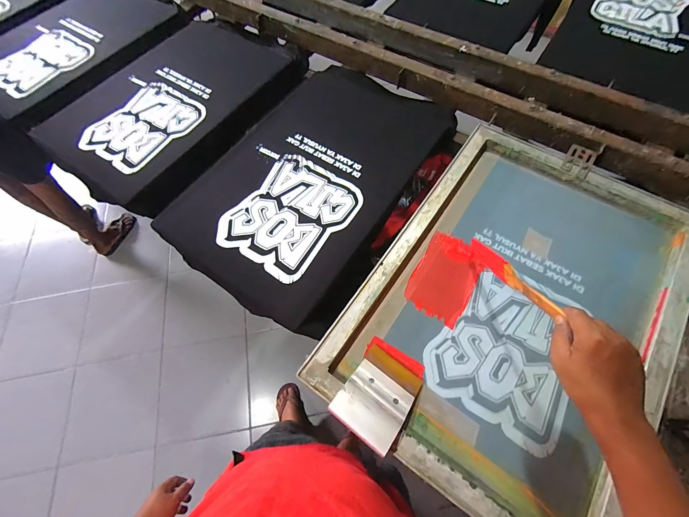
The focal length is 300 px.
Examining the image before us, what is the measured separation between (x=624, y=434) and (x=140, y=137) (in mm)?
1022

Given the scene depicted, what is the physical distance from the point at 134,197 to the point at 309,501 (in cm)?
68.0

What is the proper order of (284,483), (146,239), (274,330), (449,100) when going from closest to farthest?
1. (284,483)
2. (449,100)
3. (274,330)
4. (146,239)

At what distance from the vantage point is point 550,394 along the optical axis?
472mm

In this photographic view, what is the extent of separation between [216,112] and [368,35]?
0.492 meters

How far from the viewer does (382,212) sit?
62.5cm

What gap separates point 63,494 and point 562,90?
2.208 metres

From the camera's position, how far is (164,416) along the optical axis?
1.262m

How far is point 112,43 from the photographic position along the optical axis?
0.927 meters

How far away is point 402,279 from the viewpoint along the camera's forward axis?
56.6cm

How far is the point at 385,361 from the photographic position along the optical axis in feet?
1.647

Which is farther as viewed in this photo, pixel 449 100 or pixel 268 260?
pixel 449 100

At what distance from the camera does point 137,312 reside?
5.017 ft

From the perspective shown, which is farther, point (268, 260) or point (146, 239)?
point (146, 239)

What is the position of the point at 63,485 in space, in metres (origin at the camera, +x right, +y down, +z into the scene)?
(-1.140, 0.921, 1.223)

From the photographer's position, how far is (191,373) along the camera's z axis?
4.405 feet

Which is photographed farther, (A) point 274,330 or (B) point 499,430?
(A) point 274,330

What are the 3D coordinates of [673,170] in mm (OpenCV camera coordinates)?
(661, -177, 605)

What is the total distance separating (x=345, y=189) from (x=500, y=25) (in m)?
0.719

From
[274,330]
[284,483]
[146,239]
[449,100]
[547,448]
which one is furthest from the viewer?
[146,239]

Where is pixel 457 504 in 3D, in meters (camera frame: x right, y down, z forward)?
(0.152, 0.330, 0.404)

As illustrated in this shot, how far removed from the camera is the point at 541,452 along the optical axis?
0.443 m

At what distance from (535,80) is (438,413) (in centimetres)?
80.1
